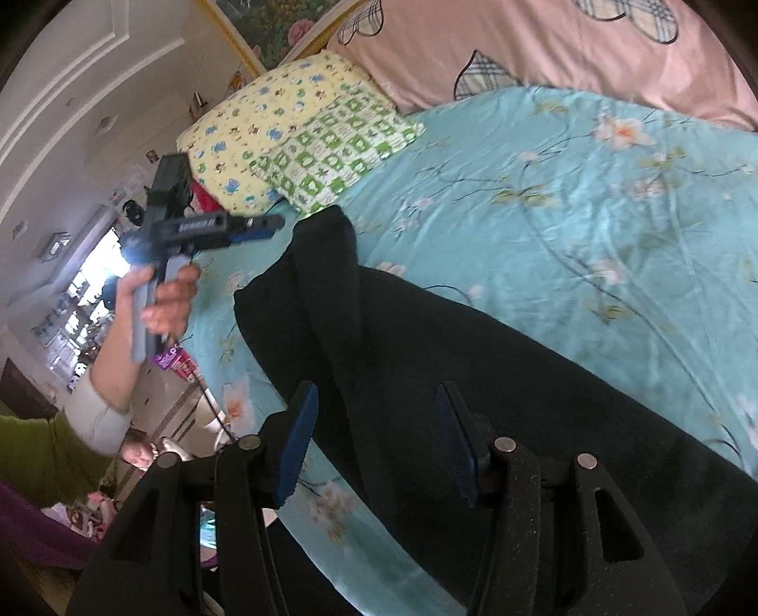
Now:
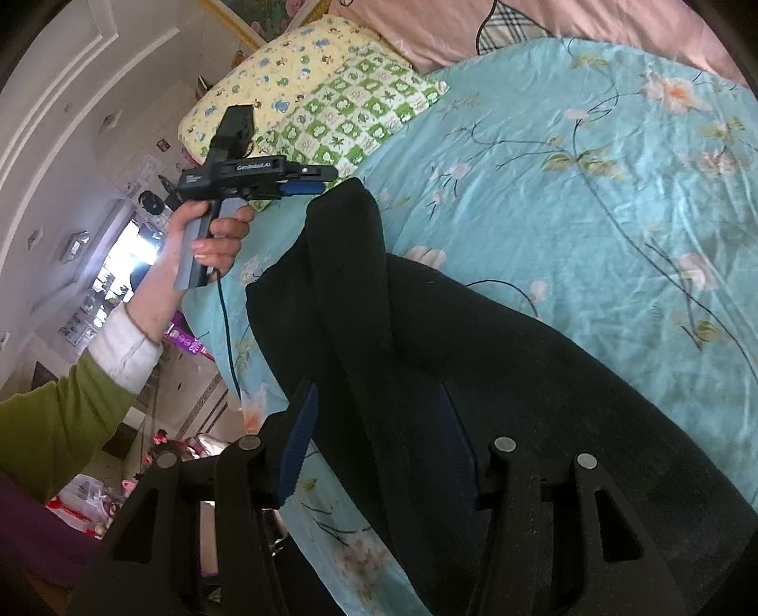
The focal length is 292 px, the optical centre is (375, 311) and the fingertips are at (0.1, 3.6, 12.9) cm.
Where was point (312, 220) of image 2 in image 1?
[297, 238]
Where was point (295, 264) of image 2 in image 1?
[280, 275]
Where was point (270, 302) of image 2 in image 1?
[256, 306]
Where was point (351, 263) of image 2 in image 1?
[331, 271]
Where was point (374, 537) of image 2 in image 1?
[342, 485]
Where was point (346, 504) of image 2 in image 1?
[318, 459]
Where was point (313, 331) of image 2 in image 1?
[296, 325]
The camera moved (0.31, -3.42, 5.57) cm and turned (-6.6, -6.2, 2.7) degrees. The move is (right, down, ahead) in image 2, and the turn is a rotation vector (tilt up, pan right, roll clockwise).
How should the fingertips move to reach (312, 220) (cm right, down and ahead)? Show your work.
In image 1: (297, 238)
Lens distortion: too large to triangulate
Depth by eye ≈ 31.3 cm
Right of the camera ≈ -7.2 cm
Down from the camera ≈ -10.3 cm
From the fingertips = (right, down, depth) − fingertips = (-7.2, -10.3, 31.3) − (0.1, 3.6, 12.9) = (-7.3, -13.9, 18.4) cm
Between the fingers? no
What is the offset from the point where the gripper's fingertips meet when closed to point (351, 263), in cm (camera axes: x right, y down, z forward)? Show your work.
In image 1: (331, 271)
Lens distortion: small
Corrected for the turn = (331, 271) rotated by (6.6, 6.2, -2.7) degrees = (360, 238)
Shift in y = 238 − 263 = -25 px
Pixels from centre = 238 − 311 = -73 px
Depth = (focal length × move down − pixels from centre × move ahead) ÷ shift = (292 × (-3.42) − (-73) × 5.57) ÷ (-25) = (-998.64 − (-406.61)) ÷ (-25) = -592.03 ÷ (-25) = 23.7 cm
Right of the camera = (x − centre x) × depth ÷ focal length = (351 − 375) × 23.7 ÷ 292 = -1.9 cm
Down from the camera = (y − centre y) × depth ÷ focal length = (263 − 311) × 23.7 ÷ 292 = -3.9 cm
From the fingertips = (right, down, depth) − fingertips = (-1.9, -3.9, 23.7) − (0.1, 3.6, 12.9) = (-2.0, -7.5, 10.8) cm
Between the fingers? no
